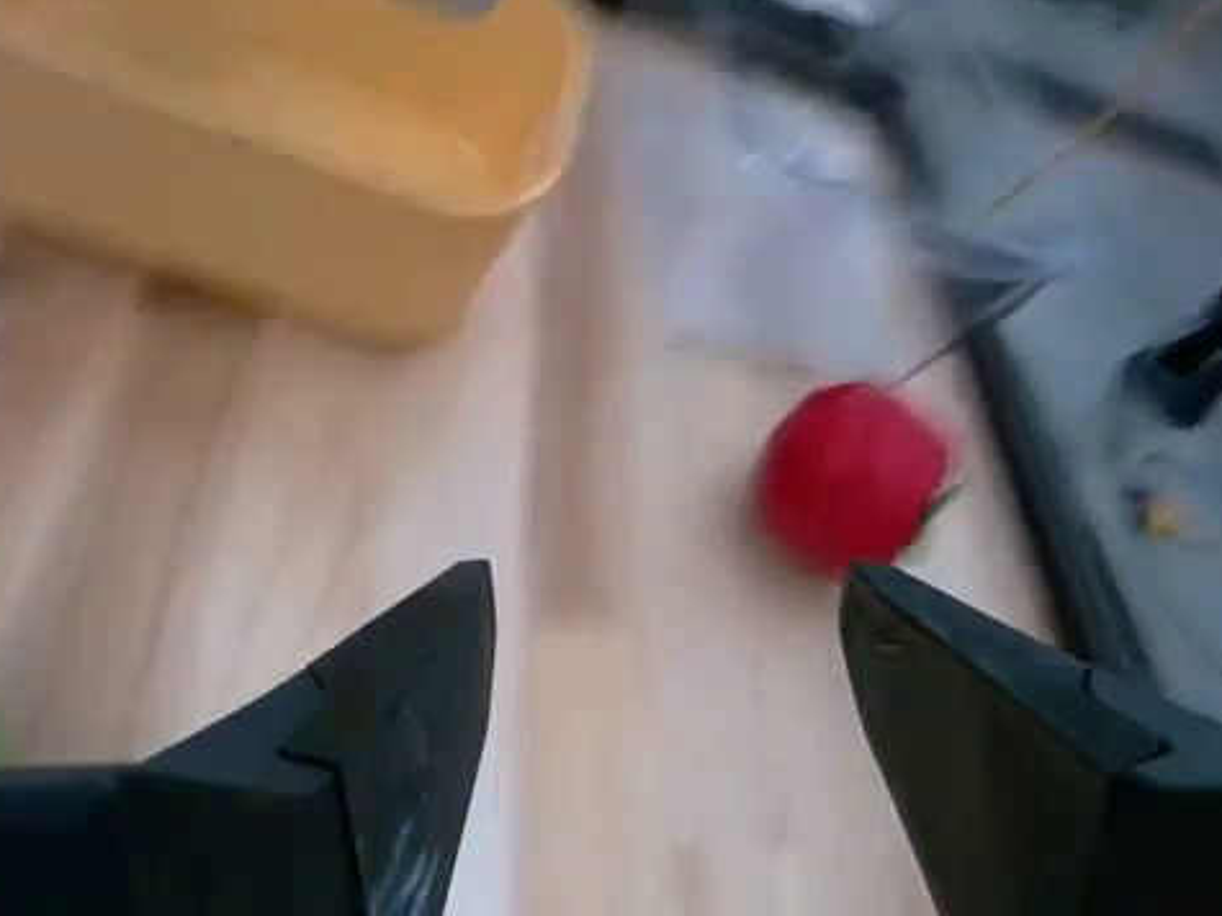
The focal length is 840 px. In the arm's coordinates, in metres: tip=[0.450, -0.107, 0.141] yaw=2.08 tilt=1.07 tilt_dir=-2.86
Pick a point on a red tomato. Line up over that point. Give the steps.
Red tomato: at (852, 474)
Spot straight below the gripper: (424, 845)
Gap right in the picture ≈ 0.113 m
Gap up in the picture ≈ 0.110 m
Picture right, in the arm's axes = (cos(yaw), sin(yaw)) = (cos(2.08), sin(2.08)) = (-0.487, 0.873)
Picture up, in the arm's axes = (-sin(yaw), cos(yaw)) = (-0.873, -0.487)
Move = gap right × picture right + gap up × picture up = 0.113 × (-0.487, 0.873) + 0.110 × (-0.873, -0.487) = (-0.151, 0.045) m
Target = tip + move = (0.450, -0.107) + (-0.151, 0.045) = (0.299, -0.062) m
Distance to move = √((-0.151)² + 0.045²) = 0.158 m
Already lined up (within 0.02 m)? 0.158 ≥ 0.02, so no
